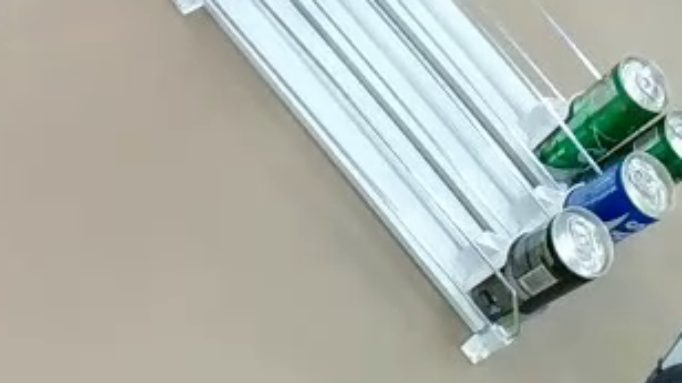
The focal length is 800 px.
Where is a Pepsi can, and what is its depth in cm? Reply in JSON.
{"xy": [632, 193], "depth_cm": 54.6}
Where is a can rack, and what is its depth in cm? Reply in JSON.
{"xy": [410, 94], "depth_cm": 66.6}
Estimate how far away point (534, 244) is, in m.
0.543
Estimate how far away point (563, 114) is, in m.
0.693
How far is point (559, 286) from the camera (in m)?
0.541
